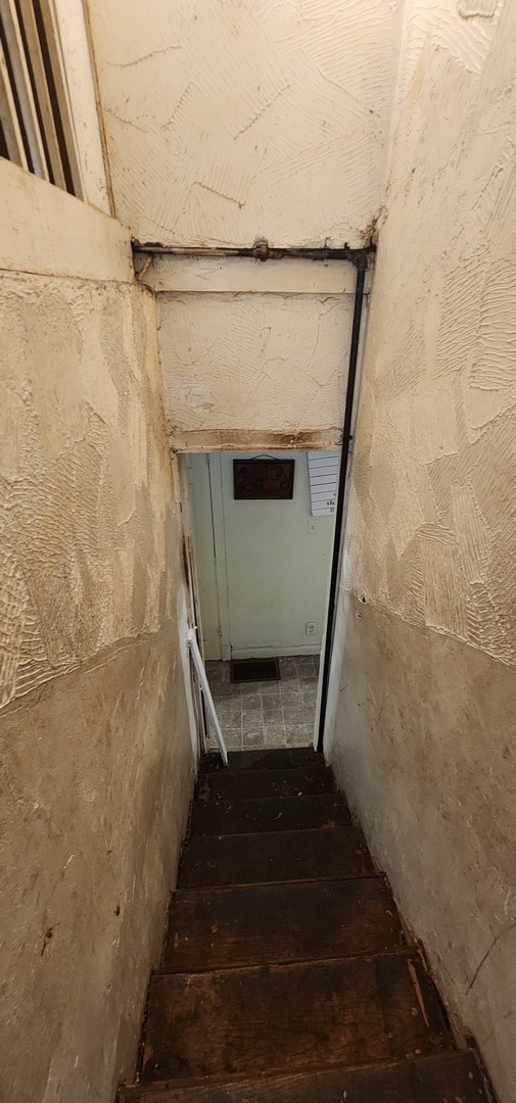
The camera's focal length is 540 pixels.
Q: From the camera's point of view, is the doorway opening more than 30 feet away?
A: no
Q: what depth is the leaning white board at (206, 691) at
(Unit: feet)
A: 8.4
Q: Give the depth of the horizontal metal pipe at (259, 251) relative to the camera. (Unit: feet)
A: 5.7
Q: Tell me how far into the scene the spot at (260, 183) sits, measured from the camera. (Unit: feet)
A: 5.4
